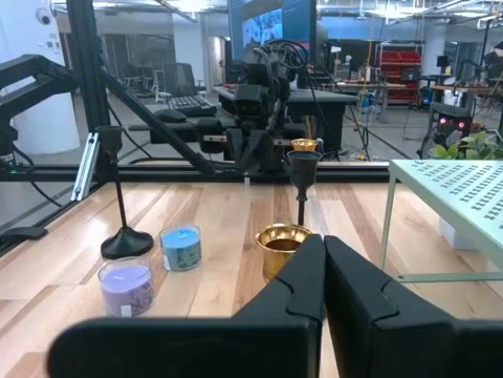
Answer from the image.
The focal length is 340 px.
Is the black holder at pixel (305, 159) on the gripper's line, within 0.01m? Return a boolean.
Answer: false
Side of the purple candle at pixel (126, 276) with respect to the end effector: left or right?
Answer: left
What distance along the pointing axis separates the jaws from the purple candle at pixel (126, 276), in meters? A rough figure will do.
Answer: 0.20
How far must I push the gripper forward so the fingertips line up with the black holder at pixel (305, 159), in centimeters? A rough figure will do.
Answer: 20
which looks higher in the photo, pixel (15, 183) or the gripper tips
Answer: pixel (15, 183)
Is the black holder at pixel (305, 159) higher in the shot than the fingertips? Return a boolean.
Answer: true
